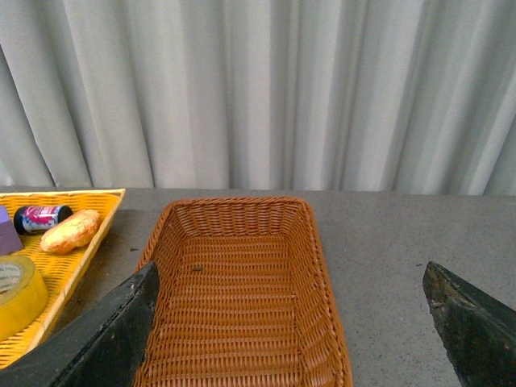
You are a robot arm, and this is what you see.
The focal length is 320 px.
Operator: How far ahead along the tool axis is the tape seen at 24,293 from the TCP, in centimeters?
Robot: 20.2 centimetres
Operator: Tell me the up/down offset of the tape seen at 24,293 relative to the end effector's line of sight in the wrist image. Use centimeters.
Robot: 22.9 centimetres down
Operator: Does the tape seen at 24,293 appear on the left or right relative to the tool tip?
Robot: left
